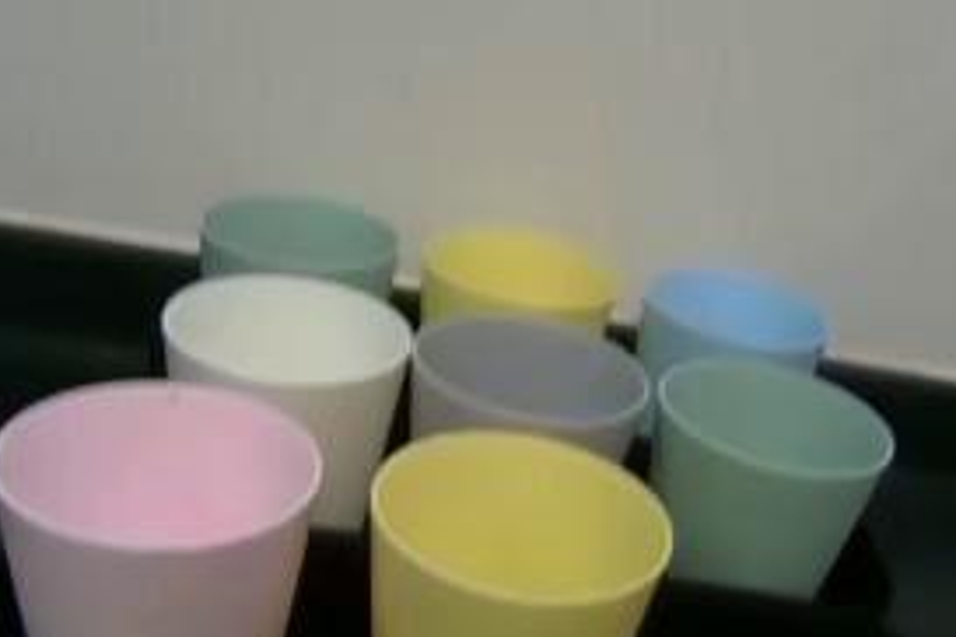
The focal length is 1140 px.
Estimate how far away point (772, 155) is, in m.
0.496
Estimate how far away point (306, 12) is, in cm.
45.5
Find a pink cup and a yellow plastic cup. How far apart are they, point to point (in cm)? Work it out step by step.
Pink cup: pixel (155, 474), depth ≈ 30.7 cm
Yellow plastic cup: pixel (523, 537), depth ≈ 32.5 cm
Offset in the image plane ≈ 10.1 cm
Depth offset = 32.5 - 30.7 = 1.8 cm
Total distance = √(offset in the image plane² + depth offset²) = √(10.1² + 1.8²) = 10.3 cm
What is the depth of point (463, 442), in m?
0.315
